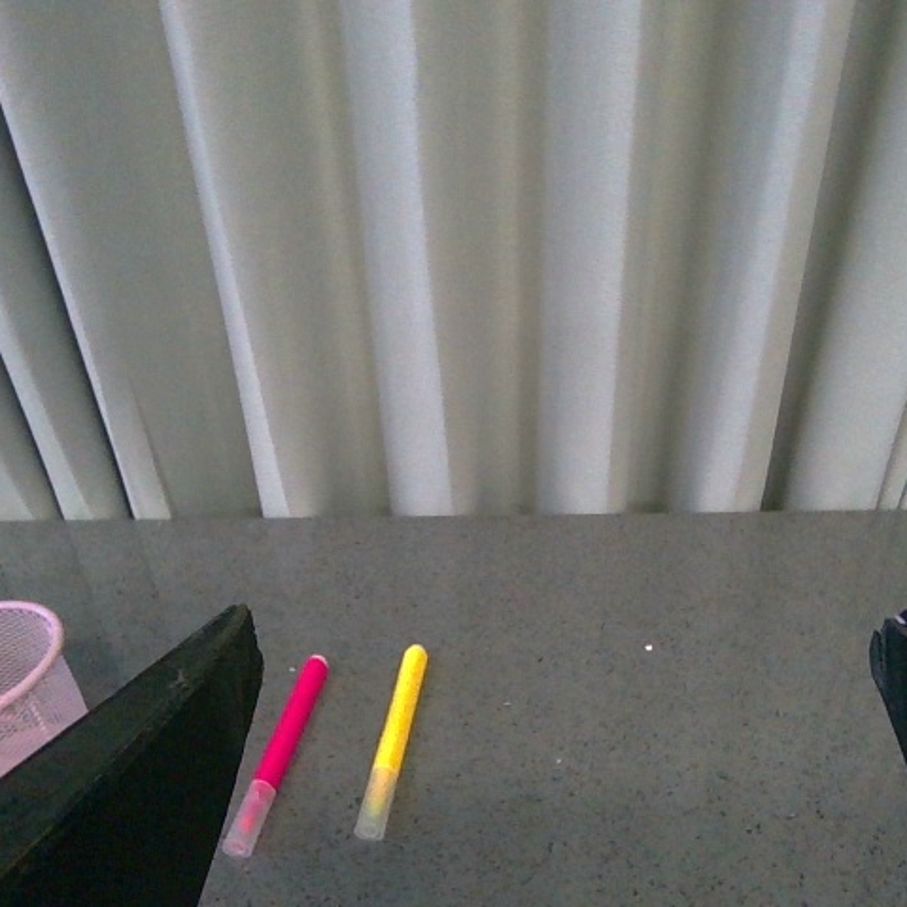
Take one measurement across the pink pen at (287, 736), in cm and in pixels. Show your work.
Physical span ≈ 12.9 cm
Edge pixels: (234, 855), (323, 659)
Span in the image = √((323 - 234)² + (855 - 659)²) = 215 px
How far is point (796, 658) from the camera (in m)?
0.495
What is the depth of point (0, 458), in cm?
62.7
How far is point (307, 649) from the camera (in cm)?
51.6
